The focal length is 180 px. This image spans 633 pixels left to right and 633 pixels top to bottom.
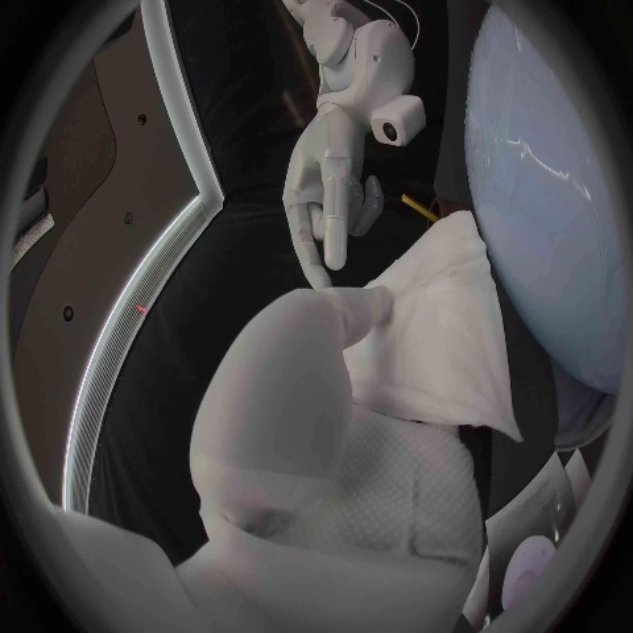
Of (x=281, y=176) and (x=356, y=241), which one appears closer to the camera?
(x=356, y=241)

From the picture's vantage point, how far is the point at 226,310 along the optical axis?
803 millimetres

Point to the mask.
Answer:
(435, 331)

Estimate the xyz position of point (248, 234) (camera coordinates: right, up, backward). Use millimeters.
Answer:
(-439, 418, -1033)

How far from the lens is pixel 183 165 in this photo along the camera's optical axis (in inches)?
36.01

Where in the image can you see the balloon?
(554,173)

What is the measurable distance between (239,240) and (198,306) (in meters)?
0.409

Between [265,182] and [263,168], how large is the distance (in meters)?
0.093

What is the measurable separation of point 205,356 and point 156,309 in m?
0.685

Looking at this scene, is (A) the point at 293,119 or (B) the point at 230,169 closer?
(A) the point at 293,119

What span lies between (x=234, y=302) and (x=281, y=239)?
1.202 feet

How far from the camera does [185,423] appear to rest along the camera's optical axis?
0.591 meters

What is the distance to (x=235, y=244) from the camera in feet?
3.336

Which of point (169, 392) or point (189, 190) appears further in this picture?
point (189, 190)

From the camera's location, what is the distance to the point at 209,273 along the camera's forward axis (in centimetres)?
96.3

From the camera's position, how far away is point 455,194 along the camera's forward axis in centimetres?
33.9

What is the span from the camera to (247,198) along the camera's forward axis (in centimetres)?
124.6

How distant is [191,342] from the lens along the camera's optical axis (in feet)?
2.519

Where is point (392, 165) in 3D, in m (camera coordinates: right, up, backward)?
(0.379, 0.632, -0.767)
